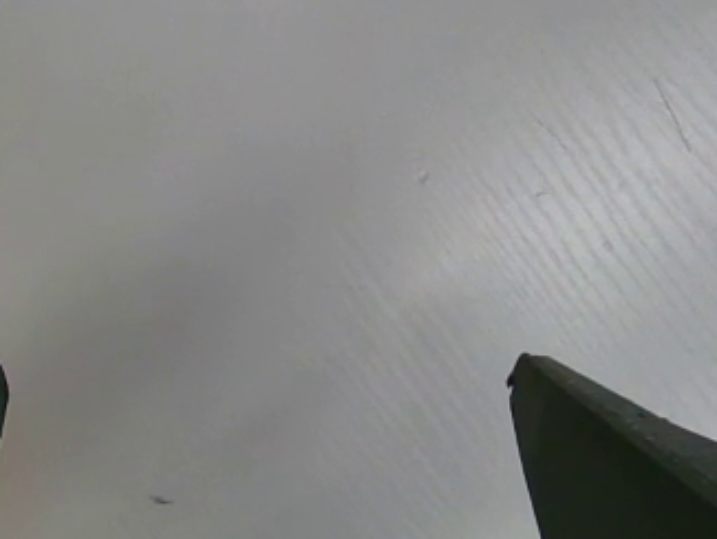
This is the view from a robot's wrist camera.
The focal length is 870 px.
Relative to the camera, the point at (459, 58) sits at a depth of 27.5 centimetres.
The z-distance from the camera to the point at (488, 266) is 27.5 centimetres.
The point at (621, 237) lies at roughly 27.4 centimetres from the camera.
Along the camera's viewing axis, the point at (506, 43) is 27.5 centimetres out.
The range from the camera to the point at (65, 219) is 28.0 centimetres.
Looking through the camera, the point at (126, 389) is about 28.0 centimetres away.
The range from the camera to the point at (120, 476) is 28.0 centimetres.
